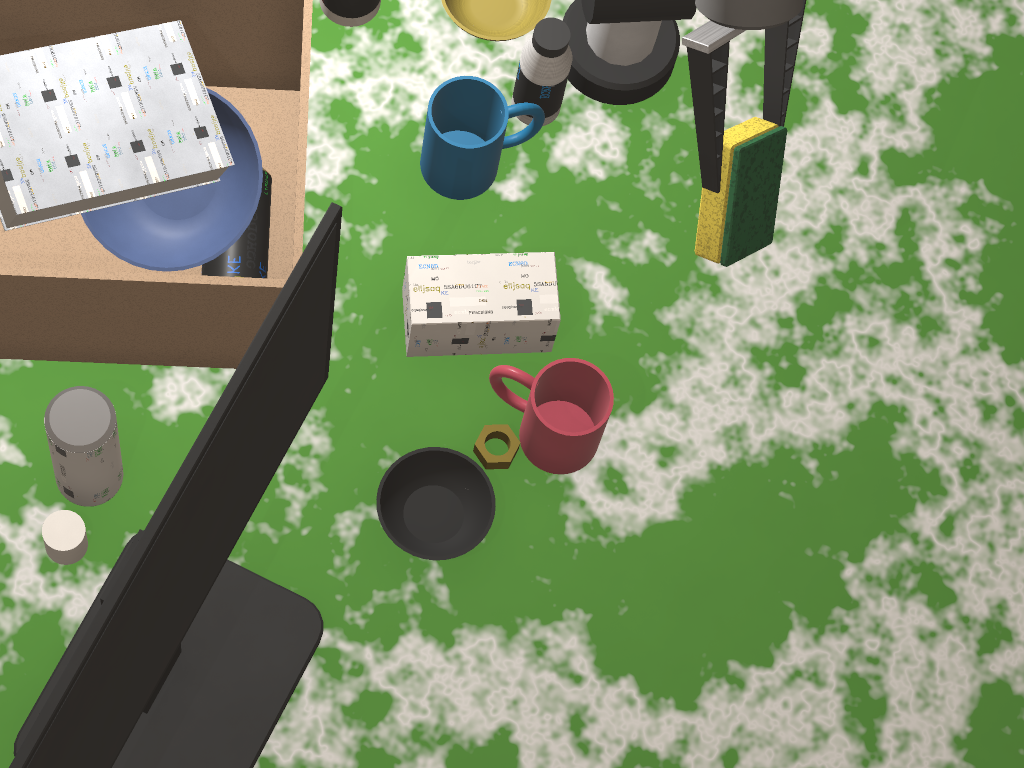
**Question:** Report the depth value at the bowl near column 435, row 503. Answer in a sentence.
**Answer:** From the viewpoint of this photo, the bowl near column 435, row 503 is 2.07 metres away.

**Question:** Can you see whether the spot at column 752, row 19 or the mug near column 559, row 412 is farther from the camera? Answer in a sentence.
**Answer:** Between the spot at column 752, row 19 and the mug near column 559, row 412, the object deeper in the scene is the mug near column 559, row 412.

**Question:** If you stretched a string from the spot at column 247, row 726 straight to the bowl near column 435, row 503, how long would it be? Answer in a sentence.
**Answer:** As the crow flies, the spot at column 247, row 726 to the bowl near column 435, row 503 is 0.23 metres.

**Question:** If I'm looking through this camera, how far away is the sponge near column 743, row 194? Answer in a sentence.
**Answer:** The camera is separated from the sponge near column 743, row 194 by 1.77 metres.

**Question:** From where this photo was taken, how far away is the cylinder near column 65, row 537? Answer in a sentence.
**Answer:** Along the camera's viewing axis, the cylinder near column 65, row 537 is 2.00 metres out.

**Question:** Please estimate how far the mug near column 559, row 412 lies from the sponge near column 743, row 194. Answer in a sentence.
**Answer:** Measured point to point, the mug near column 559, row 412 and the sponge near column 743, row 194 are 0.39 metres apart.

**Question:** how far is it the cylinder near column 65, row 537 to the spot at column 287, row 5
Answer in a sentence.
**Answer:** Between the cylinder near column 65, row 537 and the spot at column 287, row 5, the distance is 0.45 metres.

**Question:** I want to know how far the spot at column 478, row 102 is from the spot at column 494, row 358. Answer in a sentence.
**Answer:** distance from the spot at column 478, row 102 to the spot at column 494, row 358 is roughly 0.21 metres

